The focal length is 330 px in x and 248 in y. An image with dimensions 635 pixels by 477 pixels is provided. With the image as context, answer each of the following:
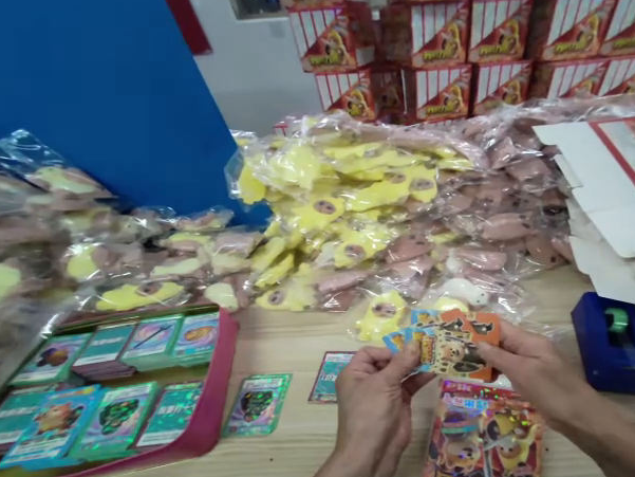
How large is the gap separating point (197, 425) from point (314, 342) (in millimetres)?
180

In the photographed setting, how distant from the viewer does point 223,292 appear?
0.618 meters

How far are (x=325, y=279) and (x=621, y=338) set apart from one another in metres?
0.434

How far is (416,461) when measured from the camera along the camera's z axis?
289 mm

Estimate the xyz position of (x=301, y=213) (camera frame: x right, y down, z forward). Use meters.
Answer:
(-0.021, -0.055, 0.625)

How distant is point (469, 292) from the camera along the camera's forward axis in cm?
46.5

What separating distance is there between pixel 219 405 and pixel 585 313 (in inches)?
19.38

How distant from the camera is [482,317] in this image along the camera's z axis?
272 millimetres

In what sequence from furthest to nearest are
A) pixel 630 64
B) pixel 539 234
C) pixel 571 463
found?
pixel 630 64 → pixel 539 234 → pixel 571 463

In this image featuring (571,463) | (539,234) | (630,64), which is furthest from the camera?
(630,64)

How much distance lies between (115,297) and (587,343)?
2.240 feet

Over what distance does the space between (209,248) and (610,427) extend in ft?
2.138

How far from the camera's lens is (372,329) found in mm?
458

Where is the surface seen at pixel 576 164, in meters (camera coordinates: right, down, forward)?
(0.365, -0.144, 0.420)

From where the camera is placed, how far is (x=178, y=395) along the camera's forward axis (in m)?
0.415

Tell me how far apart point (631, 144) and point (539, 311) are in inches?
13.96

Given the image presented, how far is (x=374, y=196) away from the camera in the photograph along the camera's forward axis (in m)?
0.590

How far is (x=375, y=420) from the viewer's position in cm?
23.4

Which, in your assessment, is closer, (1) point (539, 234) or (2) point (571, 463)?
(2) point (571, 463)

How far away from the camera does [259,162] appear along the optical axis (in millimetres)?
612

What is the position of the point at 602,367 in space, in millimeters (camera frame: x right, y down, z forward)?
(324, 197, 292)
